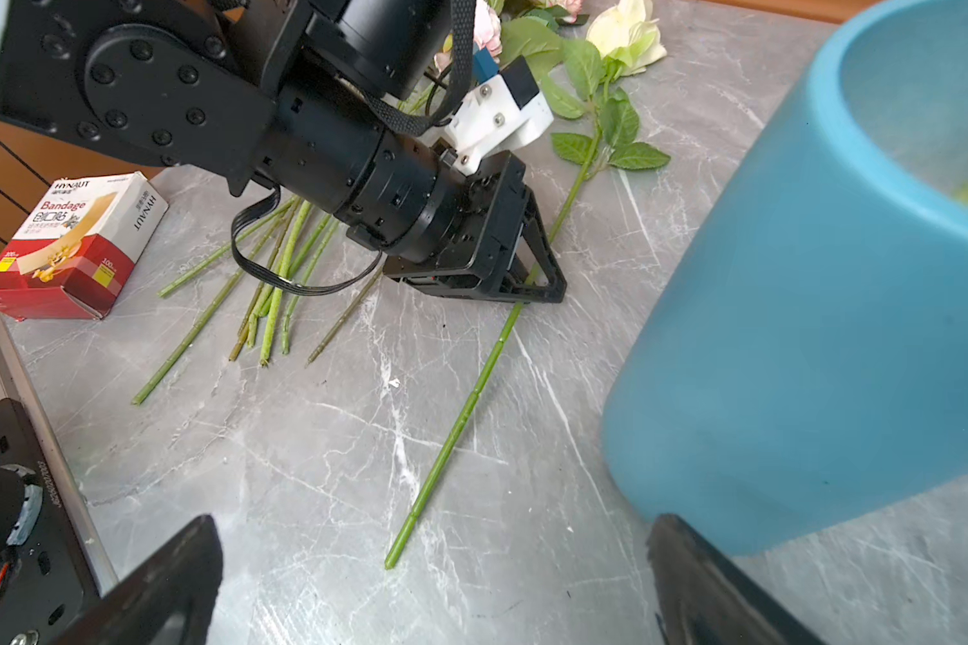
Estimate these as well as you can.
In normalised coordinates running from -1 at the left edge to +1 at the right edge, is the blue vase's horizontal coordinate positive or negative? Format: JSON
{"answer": "positive"}
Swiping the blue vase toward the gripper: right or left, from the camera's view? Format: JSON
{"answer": "left"}
